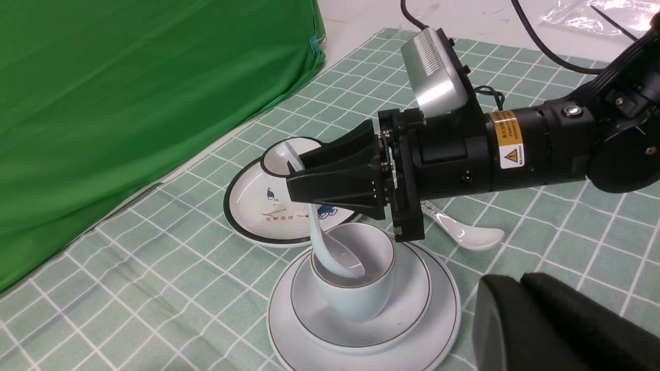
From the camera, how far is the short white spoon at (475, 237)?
Roughly 48.7 cm
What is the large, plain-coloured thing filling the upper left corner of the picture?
A green cloth or curtain.
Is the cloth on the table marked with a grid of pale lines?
Yes, it is.
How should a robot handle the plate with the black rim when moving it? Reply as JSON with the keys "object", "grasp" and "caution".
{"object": "black-rimmed plate", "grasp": "hold it gently by the rim and keep it level", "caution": "avoid knocking it against other dishes, as it may chip"}
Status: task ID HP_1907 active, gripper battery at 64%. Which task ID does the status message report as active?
The active task ID is HP_1907.
